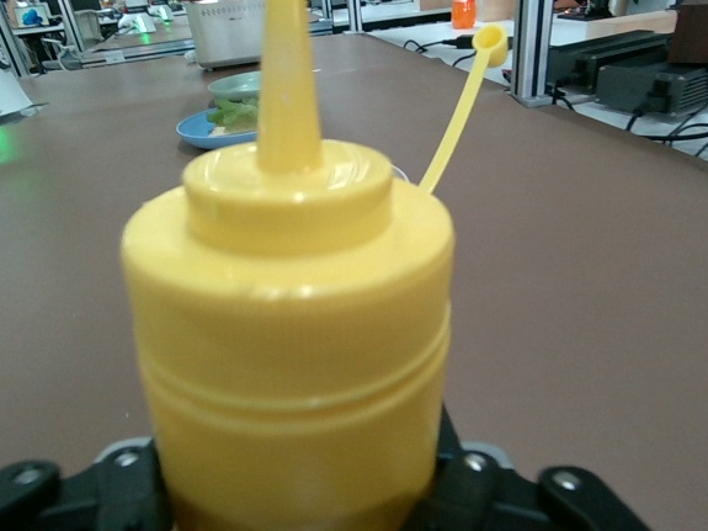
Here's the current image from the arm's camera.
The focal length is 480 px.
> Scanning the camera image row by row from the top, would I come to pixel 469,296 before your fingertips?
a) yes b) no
a
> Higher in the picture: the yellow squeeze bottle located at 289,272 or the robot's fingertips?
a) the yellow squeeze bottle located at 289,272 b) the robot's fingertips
a
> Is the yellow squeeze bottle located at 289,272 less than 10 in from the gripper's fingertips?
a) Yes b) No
a
